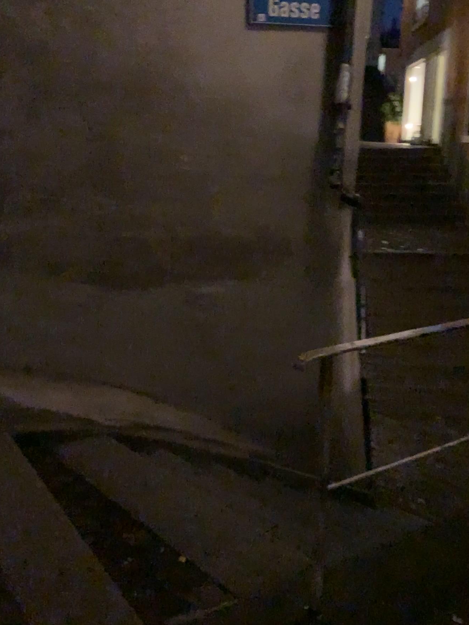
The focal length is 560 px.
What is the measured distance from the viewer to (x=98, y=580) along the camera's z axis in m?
1.81

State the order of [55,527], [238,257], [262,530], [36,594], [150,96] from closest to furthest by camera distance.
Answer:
1. [36,594]
2. [55,527]
3. [262,530]
4. [150,96]
5. [238,257]

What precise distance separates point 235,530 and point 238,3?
8.63ft

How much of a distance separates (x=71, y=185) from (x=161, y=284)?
760mm

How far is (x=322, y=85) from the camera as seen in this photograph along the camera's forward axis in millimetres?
3210

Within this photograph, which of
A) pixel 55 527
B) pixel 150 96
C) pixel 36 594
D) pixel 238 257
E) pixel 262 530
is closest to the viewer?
pixel 36 594

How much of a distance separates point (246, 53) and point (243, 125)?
1.24 ft

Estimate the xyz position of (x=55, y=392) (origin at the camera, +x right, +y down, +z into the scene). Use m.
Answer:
(-1.03, 0.46, 3.27)

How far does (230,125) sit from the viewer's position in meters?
3.19

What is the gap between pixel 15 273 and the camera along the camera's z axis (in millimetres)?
3229

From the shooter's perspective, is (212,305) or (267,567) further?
(212,305)

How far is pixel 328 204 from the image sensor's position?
344 cm

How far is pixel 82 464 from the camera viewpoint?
2.65 meters

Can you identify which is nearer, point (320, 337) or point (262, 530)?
point (262, 530)

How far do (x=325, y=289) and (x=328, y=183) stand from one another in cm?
67

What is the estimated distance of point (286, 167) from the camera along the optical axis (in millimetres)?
3328

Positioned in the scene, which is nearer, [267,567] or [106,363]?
[267,567]

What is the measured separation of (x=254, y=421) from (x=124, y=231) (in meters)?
1.54

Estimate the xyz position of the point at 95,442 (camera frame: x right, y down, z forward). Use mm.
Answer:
(-701, 658, 2867)

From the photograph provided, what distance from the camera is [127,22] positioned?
2920mm

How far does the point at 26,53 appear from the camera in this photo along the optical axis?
9.46ft

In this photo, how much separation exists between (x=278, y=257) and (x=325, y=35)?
51.0 inches

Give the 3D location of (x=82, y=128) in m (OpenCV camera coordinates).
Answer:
(-0.83, -1.00, 3.04)
